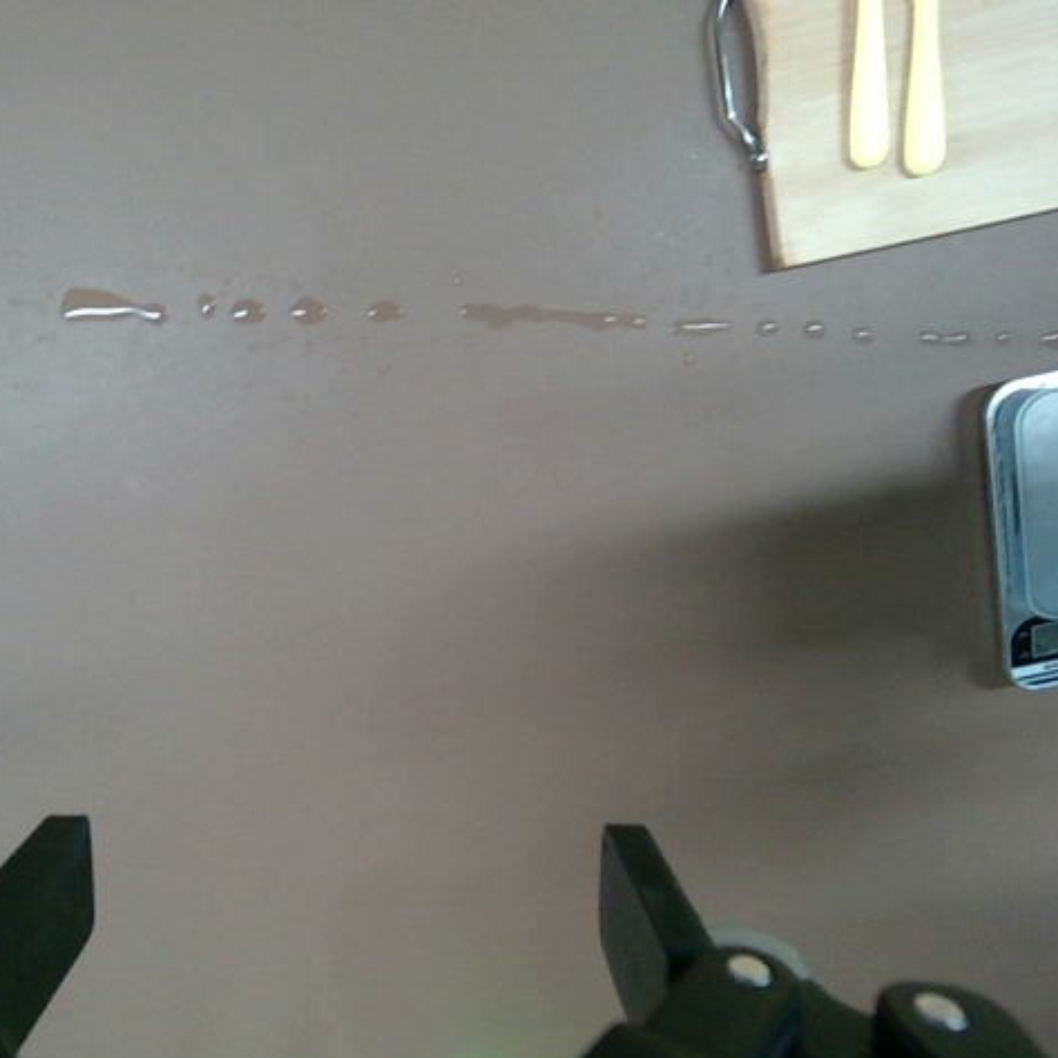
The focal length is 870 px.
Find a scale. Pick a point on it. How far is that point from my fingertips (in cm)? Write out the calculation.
Where the fingertips would meet: at (347, 872), depth ≈ 16.4 cm
Scale: at (1047, 422), depth ≈ 50.9 cm
Ahead = object depth - fingertip depth = 50.9 - 16.4 = 34.5 cm
Right of the fingertips ≈ 39.4 cm
Down from the fingertips ≈ -13.5 cm
Straight-line distance = √(ahead² + right² + down²) = √(34.5² + 39.4² + (-13.5)²) = 54.1 cm
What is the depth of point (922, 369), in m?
0.539
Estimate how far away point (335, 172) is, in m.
0.511
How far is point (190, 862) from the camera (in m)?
0.600
